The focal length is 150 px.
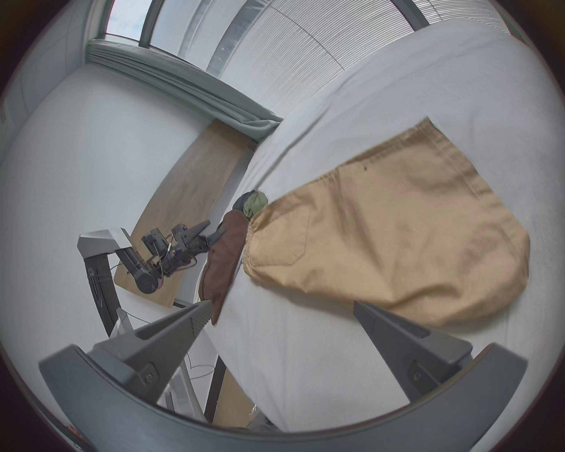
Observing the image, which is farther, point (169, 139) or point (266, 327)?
point (169, 139)

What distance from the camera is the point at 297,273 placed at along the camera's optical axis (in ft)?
0.74

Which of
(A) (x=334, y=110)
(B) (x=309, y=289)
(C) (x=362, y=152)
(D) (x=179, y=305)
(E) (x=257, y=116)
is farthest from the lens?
(E) (x=257, y=116)

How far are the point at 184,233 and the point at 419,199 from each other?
45.3 cm

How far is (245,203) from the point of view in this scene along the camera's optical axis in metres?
0.58

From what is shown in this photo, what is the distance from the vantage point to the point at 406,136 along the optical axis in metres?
0.18

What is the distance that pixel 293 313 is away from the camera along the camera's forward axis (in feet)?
0.77

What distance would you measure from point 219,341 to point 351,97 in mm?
896

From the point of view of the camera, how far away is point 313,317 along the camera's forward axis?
20.1 centimetres

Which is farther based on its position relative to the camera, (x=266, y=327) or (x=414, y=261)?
(x=266, y=327)

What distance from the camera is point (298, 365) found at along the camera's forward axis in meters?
0.18

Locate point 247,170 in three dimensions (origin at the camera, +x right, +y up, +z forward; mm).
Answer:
(-254, 414, 1081)

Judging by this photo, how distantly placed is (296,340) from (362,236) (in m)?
0.18

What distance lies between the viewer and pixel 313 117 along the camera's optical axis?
57.1 cm

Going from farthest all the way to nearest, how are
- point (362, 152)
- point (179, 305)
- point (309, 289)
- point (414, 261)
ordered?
point (179, 305) → point (362, 152) → point (309, 289) → point (414, 261)

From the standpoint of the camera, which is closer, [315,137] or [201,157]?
[315,137]

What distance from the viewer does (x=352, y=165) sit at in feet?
0.83

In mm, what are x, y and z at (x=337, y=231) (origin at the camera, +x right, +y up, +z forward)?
(85, -8, 223)

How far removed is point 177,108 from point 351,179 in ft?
5.11

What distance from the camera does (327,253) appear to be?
21.2 centimetres

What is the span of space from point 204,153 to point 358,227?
1238 mm

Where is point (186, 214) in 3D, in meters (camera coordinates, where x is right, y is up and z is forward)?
(-0.621, 0.082, 0.895)

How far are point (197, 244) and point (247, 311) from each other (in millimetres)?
212
